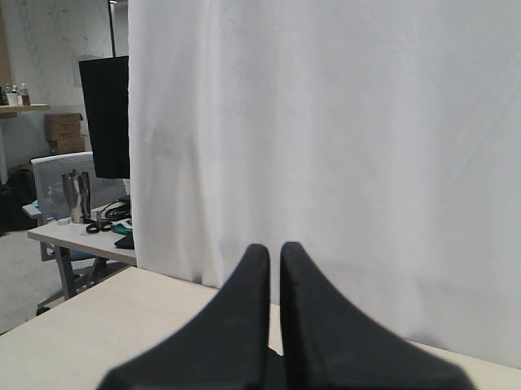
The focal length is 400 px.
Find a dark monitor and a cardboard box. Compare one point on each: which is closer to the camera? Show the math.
Dark monitor: pixel (106, 75), depth ≈ 129.0 cm
Cardboard box: pixel (66, 130), depth ≈ 508.0 cm
Comparison: 129.0 < 508.0
Answer: dark monitor
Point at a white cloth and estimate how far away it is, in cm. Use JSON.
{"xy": [346, 127], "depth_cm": 70.7}
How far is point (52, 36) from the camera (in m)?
4.832
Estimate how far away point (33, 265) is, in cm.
297.8
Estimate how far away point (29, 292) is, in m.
2.582
